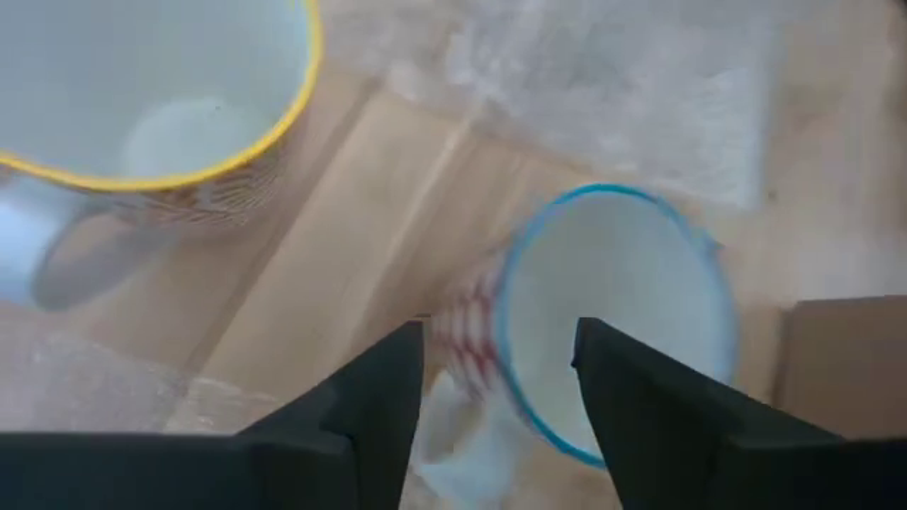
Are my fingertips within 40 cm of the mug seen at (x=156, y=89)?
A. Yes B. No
A
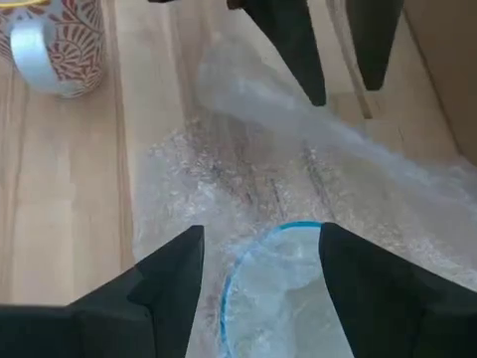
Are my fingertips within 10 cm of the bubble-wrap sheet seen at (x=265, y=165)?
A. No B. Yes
A
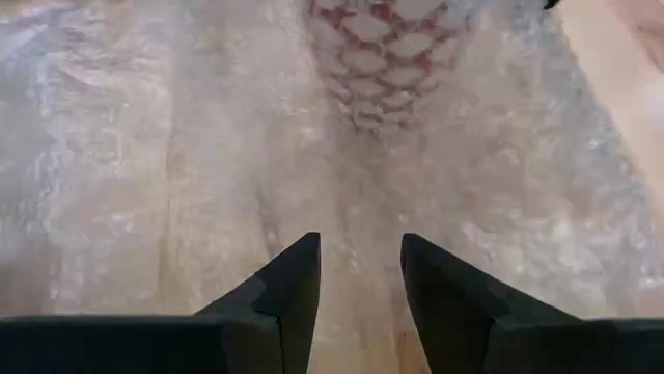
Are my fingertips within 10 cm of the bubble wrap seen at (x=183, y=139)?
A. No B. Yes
A
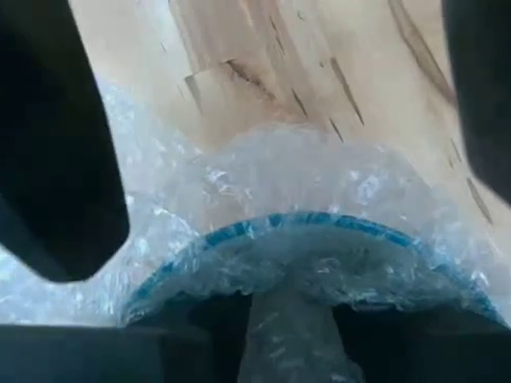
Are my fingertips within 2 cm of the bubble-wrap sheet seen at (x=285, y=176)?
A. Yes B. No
B
